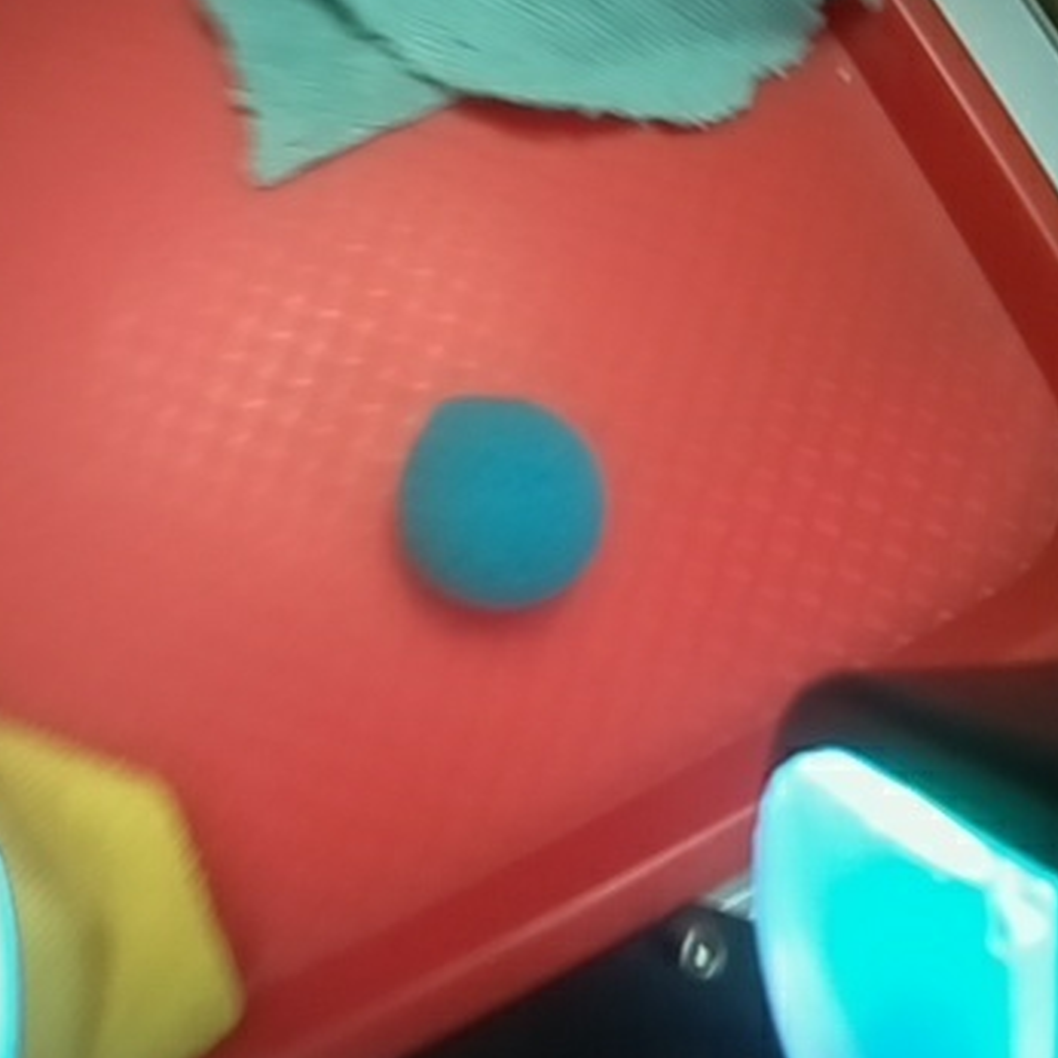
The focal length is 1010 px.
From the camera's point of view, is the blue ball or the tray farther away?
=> the tray
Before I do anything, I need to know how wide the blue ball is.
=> 3.8 cm
